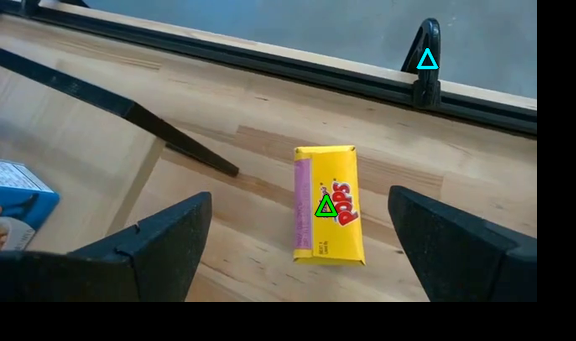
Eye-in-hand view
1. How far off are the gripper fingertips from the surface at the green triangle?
2.4 in
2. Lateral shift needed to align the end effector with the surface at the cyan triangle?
Right by 5.6 in
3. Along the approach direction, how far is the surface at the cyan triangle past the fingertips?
7.3 in
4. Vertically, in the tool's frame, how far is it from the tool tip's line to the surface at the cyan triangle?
Up by 1.9 in
